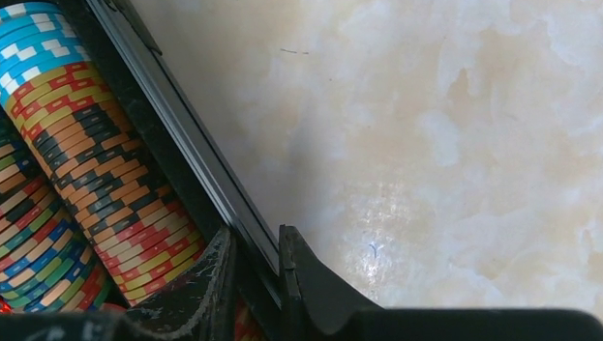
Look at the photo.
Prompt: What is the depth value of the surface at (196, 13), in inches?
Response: 7 inches

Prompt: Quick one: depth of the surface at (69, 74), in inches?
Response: 5 inches

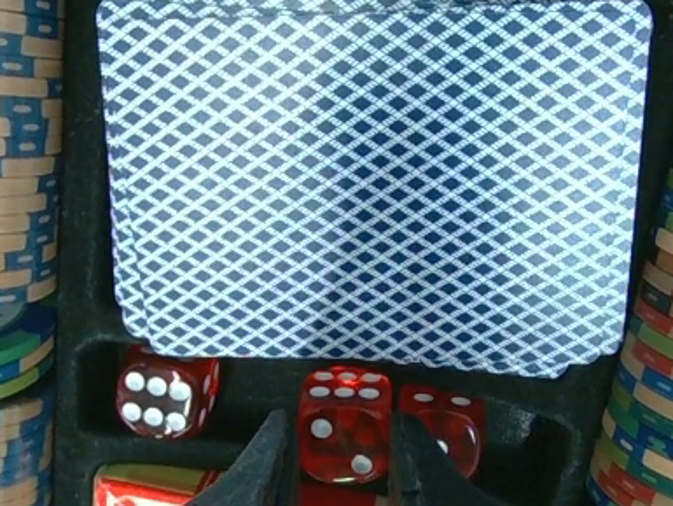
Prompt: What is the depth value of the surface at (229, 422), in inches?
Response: 7 inches

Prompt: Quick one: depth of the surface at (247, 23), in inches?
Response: 5 inches

